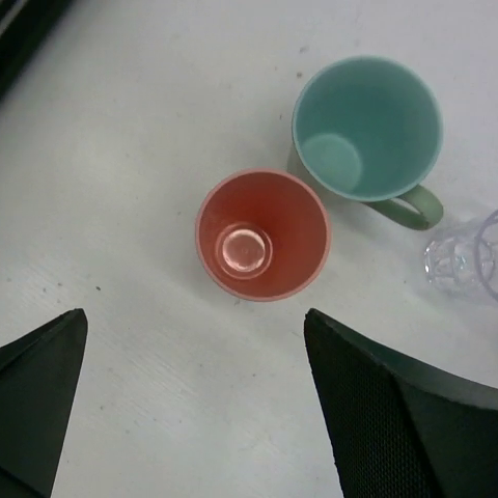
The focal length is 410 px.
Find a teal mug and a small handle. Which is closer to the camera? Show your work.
Teal mug: at (366, 123), depth ≈ 34.4 cm
Small handle: at (426, 213), depth ≈ 29.4 cm
Comparison: 29.4 < 34.4
Answer: small handle
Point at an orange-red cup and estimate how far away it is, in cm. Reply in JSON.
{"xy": [263, 222], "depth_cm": 36.7}
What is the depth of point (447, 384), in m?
0.08
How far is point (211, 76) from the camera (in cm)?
40.6
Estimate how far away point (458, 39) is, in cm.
40.5
